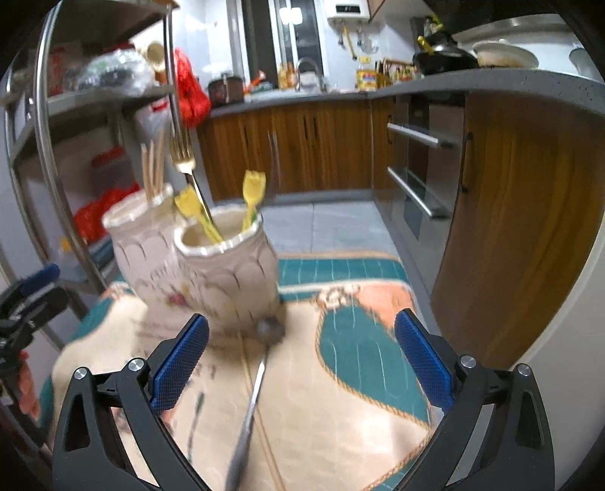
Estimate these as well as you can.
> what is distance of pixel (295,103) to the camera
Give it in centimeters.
approx. 127.8 cm
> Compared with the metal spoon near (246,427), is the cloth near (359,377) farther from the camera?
yes
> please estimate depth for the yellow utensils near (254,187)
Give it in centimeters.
approx. 18.2 cm
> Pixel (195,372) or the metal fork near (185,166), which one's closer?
pixel (195,372)
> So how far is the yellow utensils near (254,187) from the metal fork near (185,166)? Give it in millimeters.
approx. 90 mm
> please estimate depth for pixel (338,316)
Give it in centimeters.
approx. 22.0 cm
